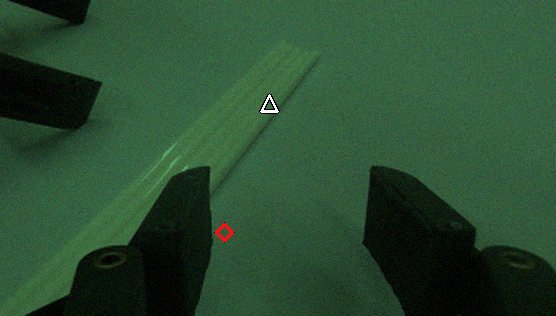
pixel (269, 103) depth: 15.2 cm
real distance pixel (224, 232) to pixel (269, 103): 5.8 cm
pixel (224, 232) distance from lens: 12.1 cm
